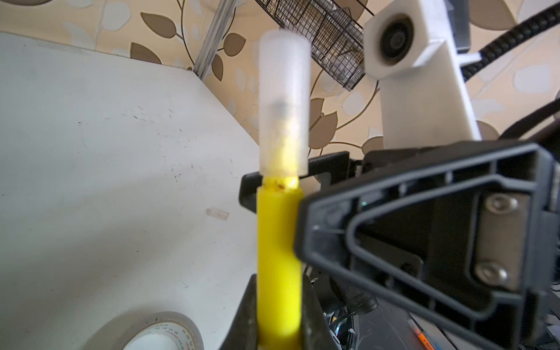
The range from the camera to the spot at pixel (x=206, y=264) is thirteen inches.
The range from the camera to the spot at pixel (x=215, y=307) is twelve inches.
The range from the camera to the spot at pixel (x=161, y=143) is seventeen inches.
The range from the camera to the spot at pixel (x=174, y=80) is twenty-four inches.
